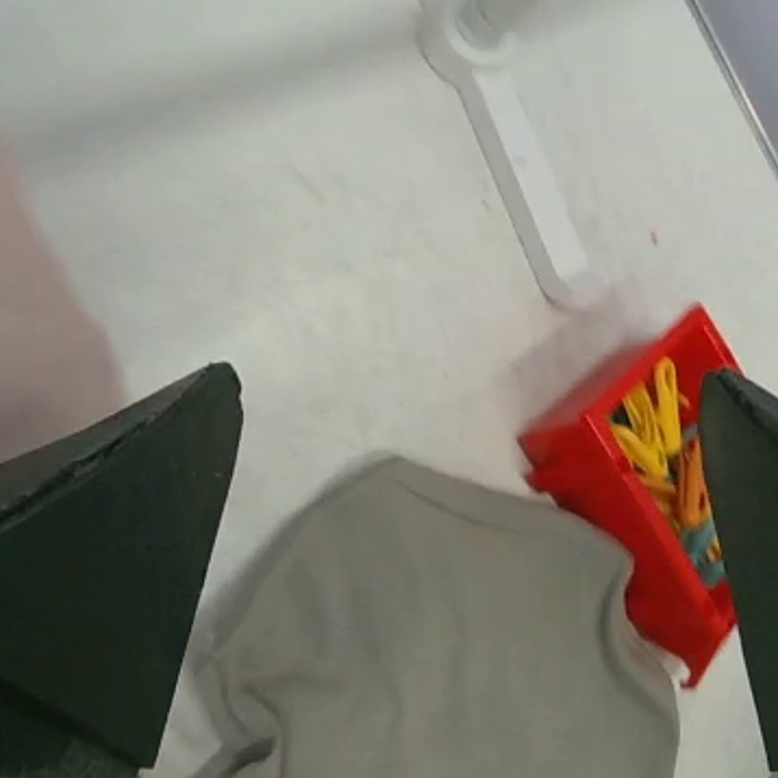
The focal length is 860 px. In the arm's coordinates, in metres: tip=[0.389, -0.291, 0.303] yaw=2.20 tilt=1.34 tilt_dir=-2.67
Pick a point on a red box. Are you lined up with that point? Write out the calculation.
Red box: pixel (581, 466)
Where the gripper would land if it went straight down: (126, 531)
Error right in the picture ≈ 0.209 m
Error up in the picture ≈ 0.046 m
Picture right, in the arm's axes = (cos(yaw), sin(yaw)) = (cos(2.20), sin(2.20)) = (-0.589, 0.808)
Picture up, in the arm's axes = (-sin(yaw), cos(yaw)) = (-0.808, -0.589)
Move = error right × picture right + error up × picture up = 0.209 × (-0.589, 0.808) + 0.046 × (-0.808, -0.589) = (-0.160, 0.142) m
Target = tip + move = (0.389, -0.291) + (-0.160, 0.142) = (0.229, -0.149) m
Distance to move = √((-0.160)² + 0.142²) = 0.214 m
Lined up (within 0.02 m)? 0.214 ≥ 0.02, so no
